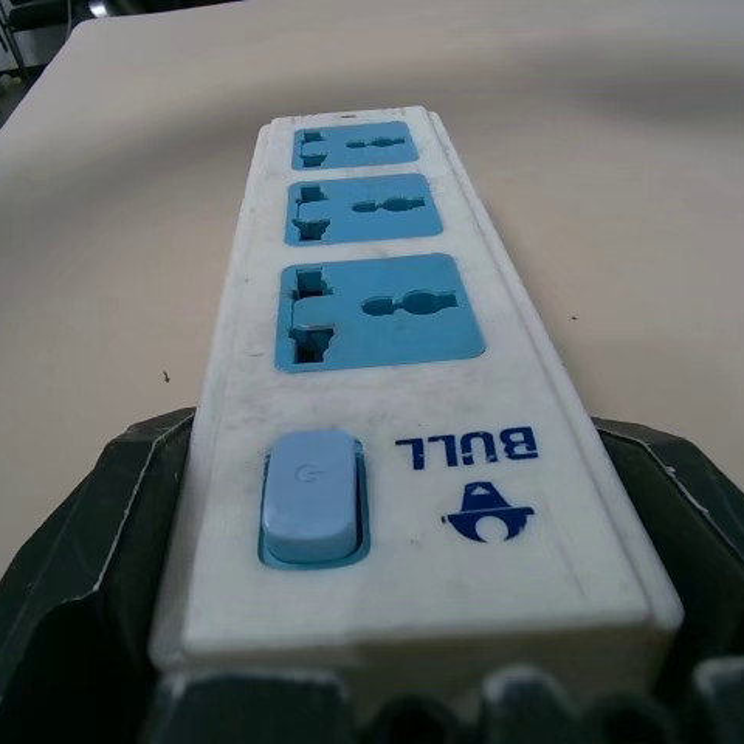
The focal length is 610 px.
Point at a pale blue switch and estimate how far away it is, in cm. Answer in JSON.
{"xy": [310, 481], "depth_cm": 7.0}
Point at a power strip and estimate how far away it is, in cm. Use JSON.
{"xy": [408, 518], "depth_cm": 6.8}
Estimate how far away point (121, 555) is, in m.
0.061
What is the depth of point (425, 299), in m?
0.106
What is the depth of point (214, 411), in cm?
8.5
